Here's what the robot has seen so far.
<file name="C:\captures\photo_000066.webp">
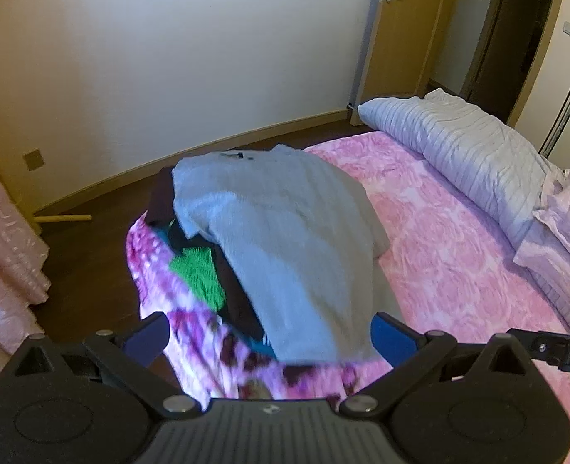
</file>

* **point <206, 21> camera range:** 999 mm
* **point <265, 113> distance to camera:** 1508 mm
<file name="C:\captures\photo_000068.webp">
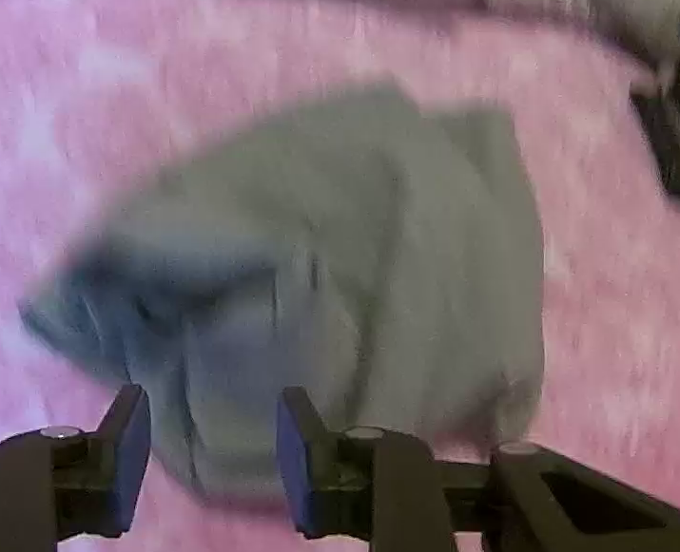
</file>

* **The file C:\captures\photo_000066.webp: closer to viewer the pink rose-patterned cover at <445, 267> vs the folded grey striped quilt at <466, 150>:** The pink rose-patterned cover
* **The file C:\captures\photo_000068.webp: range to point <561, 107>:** 829 mm
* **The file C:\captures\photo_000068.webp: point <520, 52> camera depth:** 866 mm
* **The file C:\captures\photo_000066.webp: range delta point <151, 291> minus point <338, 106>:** -1200 mm
